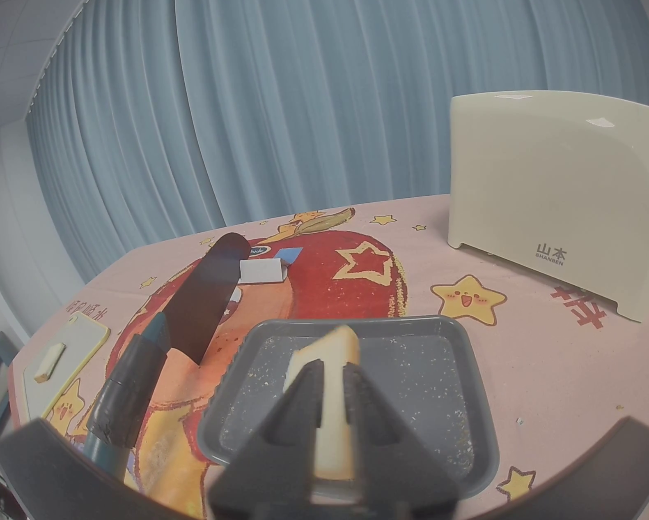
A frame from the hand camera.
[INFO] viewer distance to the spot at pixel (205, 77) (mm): 704
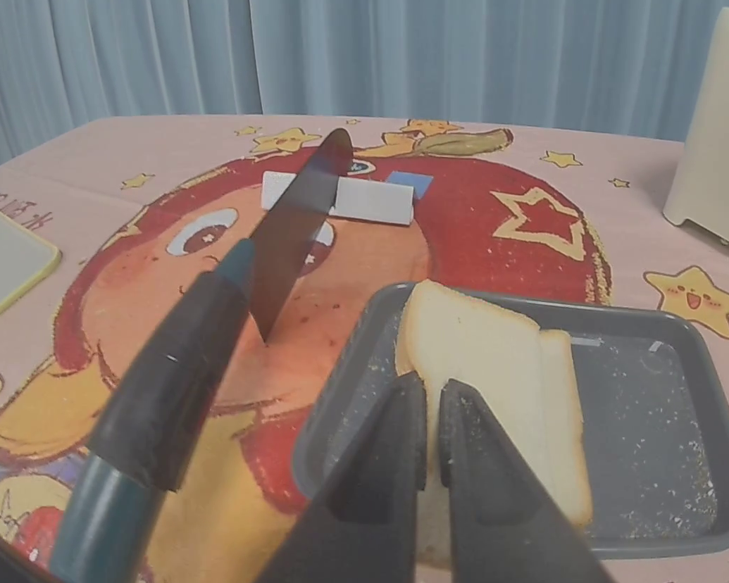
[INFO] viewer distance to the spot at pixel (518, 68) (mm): 708
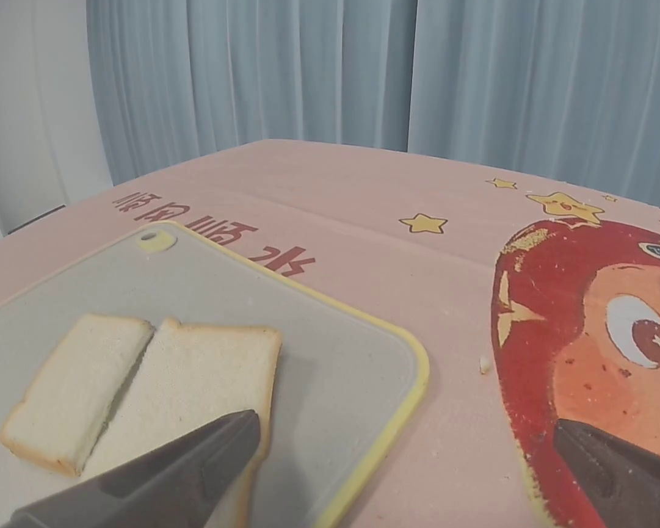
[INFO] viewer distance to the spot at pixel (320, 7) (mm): 908
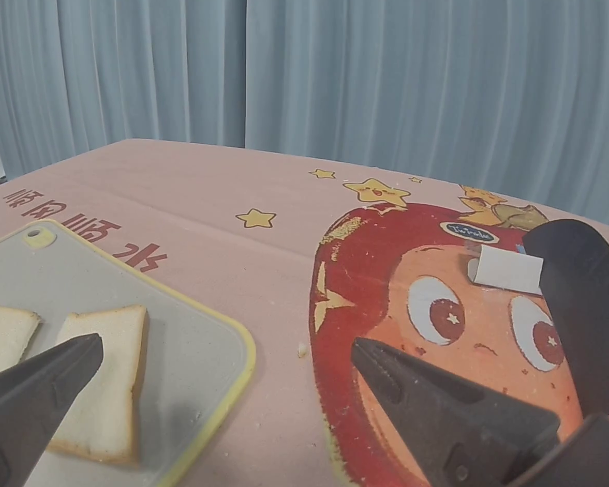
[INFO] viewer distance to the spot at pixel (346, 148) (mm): 901
